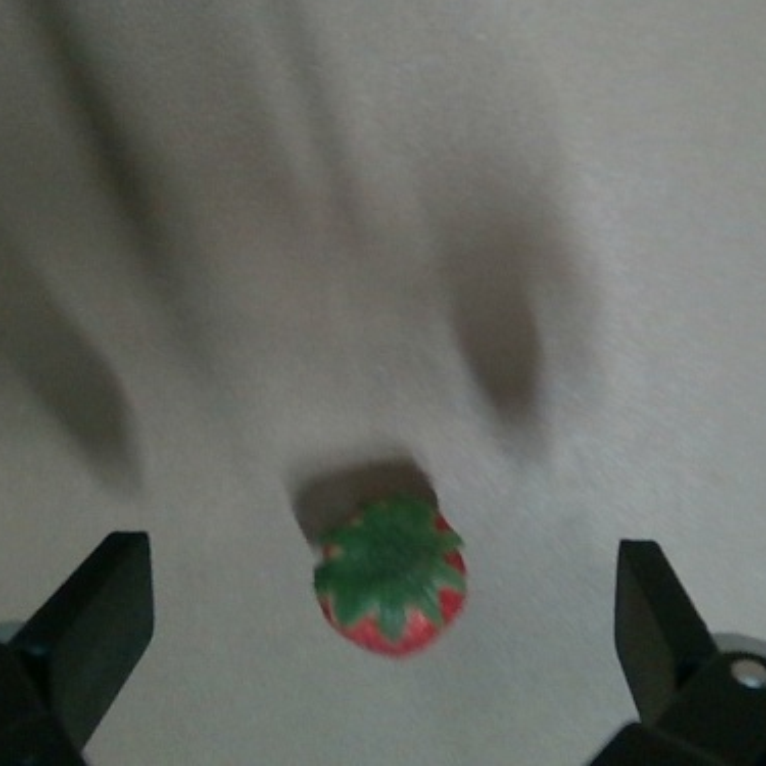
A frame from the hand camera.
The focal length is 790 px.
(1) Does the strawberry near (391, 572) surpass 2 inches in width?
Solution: no
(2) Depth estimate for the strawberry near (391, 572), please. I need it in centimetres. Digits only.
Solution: 16.4
